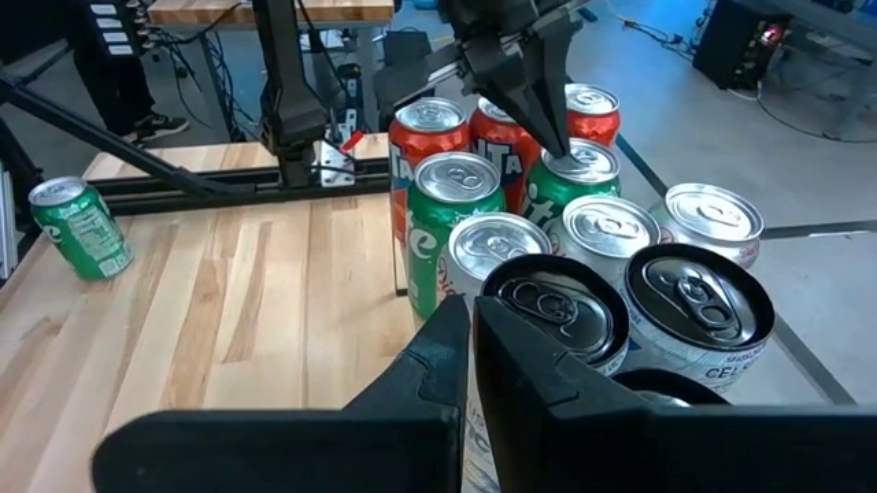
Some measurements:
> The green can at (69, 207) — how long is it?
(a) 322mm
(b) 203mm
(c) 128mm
c
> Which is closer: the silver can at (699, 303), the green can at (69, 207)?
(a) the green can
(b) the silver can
b
